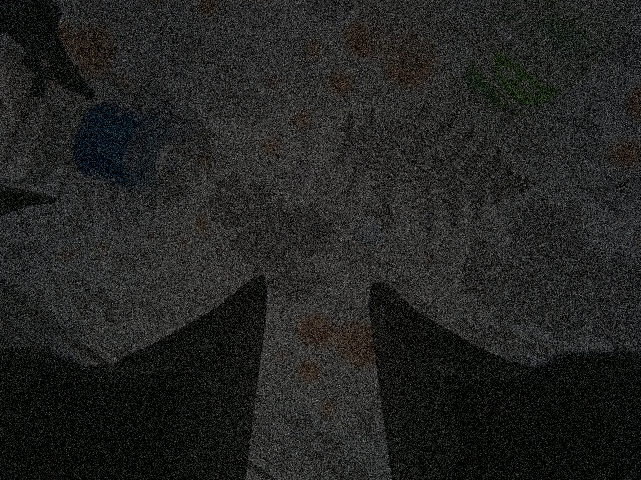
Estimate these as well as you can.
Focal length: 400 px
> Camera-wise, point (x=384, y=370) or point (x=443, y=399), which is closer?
point (x=443, y=399)
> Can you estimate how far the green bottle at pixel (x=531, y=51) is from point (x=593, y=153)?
approx. 14.0 cm
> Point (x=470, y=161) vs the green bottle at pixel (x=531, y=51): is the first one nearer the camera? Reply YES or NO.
NO
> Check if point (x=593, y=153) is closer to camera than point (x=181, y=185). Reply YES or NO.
YES
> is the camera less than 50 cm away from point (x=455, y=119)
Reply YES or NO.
YES
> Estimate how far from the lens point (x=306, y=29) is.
approx. 32.6 cm
